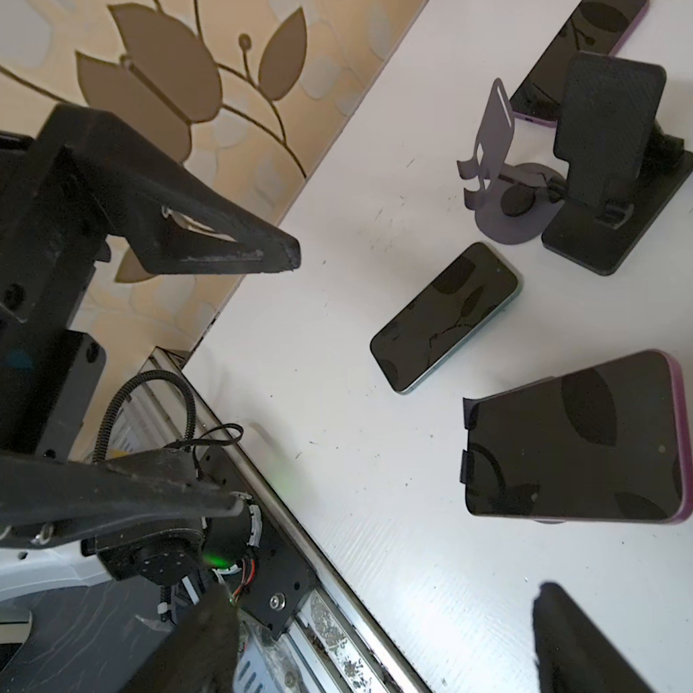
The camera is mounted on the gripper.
How far away from the viewer does the black phone stand at (631, 164) sit (m)? Roughly 0.310 m.
Align with the black phone stand at (631, 164): left or right? Right.
In the eye-in-hand camera, how far vertically is the black phone stand at (631, 164) from the gripper's approach line (m)? Up by 0.056 m.
